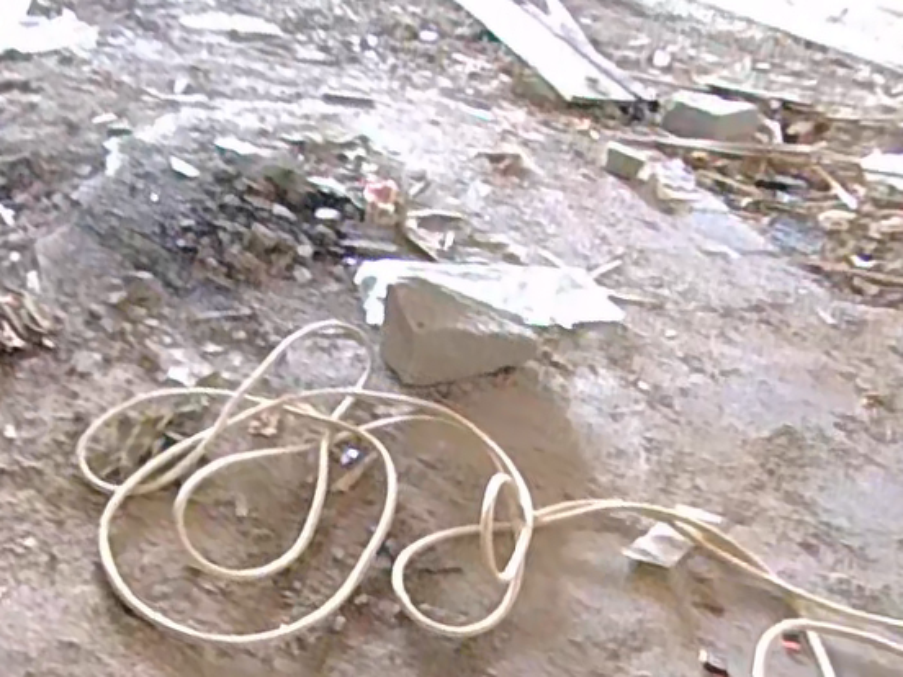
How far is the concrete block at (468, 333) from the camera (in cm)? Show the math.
Edges: (384, 298), (532, 358)
True size ≈ 20.7 cm
Size in the image = √((532 − 384)² + (358 − 298)²) = 160 px
Focal length ≈ 910 px
Depth = focal length × true size ÷ size in the image = 910 × 20.7 ÷ 160 = 117.7 cm
